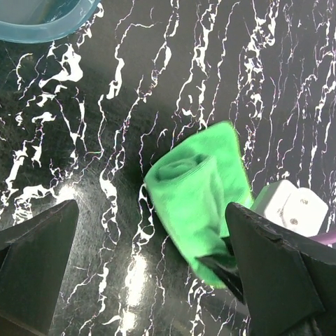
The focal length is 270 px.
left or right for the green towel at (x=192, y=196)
right
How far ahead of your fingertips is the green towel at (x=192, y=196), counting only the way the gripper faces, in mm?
about 94 mm
